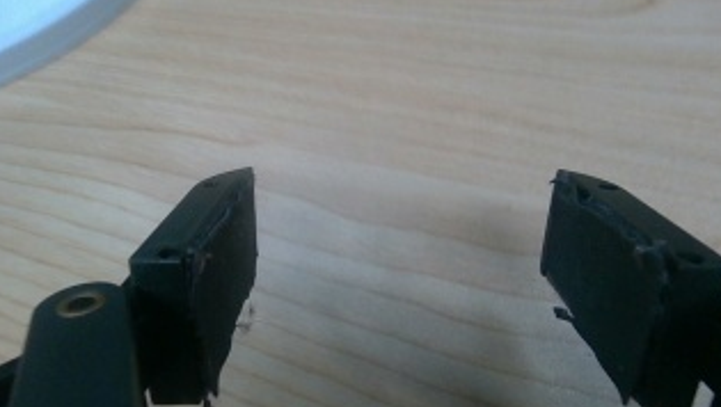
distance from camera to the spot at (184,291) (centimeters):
6.9
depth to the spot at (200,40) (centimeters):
18.9
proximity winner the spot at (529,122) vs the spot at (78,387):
spot at (78,387)
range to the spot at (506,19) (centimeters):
18.1
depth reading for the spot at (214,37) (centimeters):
19.0
